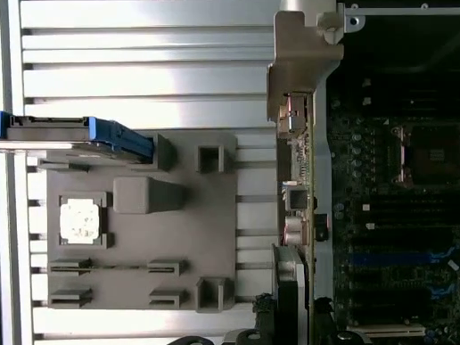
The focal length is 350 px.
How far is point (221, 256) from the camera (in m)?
0.409
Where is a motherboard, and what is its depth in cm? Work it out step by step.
Pixel: (447, 233)
Edges: (443, 76), (443, 342)
Apparent span = 342 − 76 = 266 px
Physical span ≈ 30.5 cm
Distance from the camera = focal length × physical span ÷ apparent span = 350 × 30.5 ÷ 266 = 40.1 cm
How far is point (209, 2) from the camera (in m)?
0.405
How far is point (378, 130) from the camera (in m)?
0.390
